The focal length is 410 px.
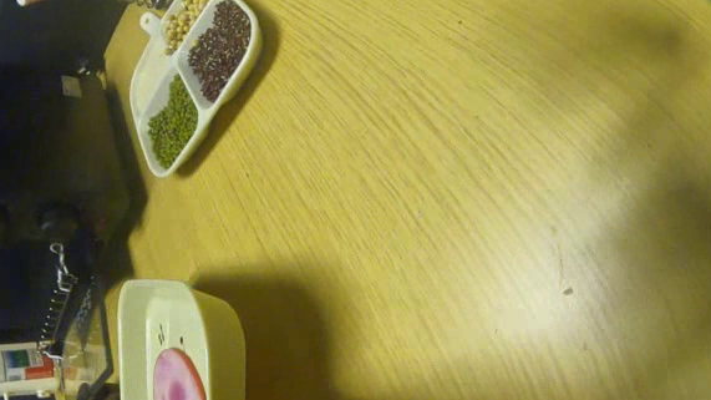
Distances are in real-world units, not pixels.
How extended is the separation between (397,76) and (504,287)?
0.105 metres

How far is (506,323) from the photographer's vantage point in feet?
0.420

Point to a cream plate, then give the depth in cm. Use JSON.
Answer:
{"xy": [222, 334], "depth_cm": 12.8}

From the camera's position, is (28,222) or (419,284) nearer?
(419,284)

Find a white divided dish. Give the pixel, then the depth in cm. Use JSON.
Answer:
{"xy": [245, 36], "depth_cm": 22.0}

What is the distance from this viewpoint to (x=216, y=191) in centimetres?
24.6

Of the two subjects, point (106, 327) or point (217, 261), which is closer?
point (217, 261)

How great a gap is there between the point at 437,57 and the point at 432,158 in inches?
1.94

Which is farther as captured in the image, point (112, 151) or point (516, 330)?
point (112, 151)

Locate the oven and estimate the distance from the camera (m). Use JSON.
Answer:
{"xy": [23, 183], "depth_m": 0.225}

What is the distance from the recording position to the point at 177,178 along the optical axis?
283mm

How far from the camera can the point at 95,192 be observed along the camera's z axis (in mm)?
273

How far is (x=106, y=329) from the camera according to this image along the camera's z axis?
305mm

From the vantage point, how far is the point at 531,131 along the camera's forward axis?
0.434 ft

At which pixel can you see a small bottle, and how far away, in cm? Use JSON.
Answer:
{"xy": [10, 368], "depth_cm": 39.7}

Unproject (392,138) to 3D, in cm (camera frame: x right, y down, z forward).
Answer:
(1.7, -2.9, 16.9)

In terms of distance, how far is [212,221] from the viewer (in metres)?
0.247

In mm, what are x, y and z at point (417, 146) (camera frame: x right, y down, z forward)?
(26, -25, 161)

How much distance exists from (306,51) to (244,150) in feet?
0.255

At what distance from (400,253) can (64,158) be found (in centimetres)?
29.1

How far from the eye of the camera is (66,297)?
0.324 m
